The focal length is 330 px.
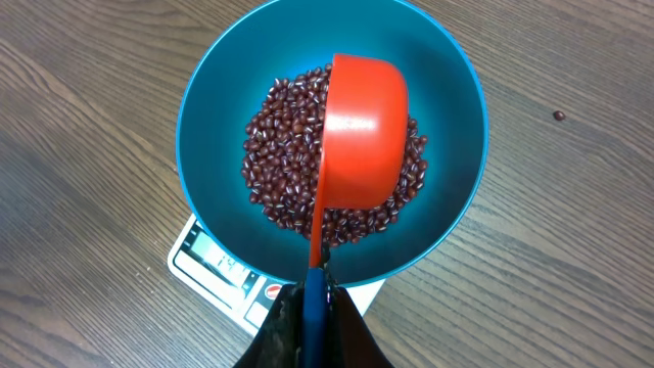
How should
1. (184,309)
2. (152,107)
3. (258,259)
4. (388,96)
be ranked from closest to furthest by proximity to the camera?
1. (388,96)
2. (258,259)
3. (184,309)
4. (152,107)

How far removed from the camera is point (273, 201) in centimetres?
22.5

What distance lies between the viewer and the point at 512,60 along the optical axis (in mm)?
275

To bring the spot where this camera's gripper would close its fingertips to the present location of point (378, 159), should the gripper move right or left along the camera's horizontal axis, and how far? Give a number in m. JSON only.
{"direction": "right", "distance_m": 0.020}

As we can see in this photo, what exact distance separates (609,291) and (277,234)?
244mm

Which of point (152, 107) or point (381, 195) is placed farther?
point (152, 107)

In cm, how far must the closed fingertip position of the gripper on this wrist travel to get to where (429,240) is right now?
8.9

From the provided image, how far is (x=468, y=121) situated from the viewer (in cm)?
17.9

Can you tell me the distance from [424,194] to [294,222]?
87 mm

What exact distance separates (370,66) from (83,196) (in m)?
0.297

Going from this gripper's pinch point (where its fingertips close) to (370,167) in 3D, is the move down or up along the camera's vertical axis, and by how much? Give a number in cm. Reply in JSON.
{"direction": "up", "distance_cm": 4.1}

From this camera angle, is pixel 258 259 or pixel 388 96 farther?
pixel 258 259

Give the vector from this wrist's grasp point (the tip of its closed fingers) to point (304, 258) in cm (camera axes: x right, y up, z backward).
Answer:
(-1.2, -1.2, -11.0)

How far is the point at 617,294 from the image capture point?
238mm

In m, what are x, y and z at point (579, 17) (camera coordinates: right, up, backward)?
(0.214, 0.138, -0.274)

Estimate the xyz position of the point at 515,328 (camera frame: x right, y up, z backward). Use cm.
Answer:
(14.1, -10.8, -24.3)

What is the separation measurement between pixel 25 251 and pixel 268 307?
0.772 feet

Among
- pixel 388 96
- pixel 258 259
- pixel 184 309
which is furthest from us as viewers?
pixel 184 309

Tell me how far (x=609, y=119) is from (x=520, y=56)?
3.29 inches

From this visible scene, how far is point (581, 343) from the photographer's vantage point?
0.236 meters

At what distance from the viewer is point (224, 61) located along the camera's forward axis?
0.202 metres

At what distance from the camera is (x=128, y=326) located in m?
0.275

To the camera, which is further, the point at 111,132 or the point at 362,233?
the point at 111,132

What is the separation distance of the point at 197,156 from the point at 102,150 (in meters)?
0.169

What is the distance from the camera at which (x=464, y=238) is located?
0.256m

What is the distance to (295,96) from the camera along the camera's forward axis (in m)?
0.236

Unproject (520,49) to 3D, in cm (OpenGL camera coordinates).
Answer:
(16.5, 11.1, -27.6)
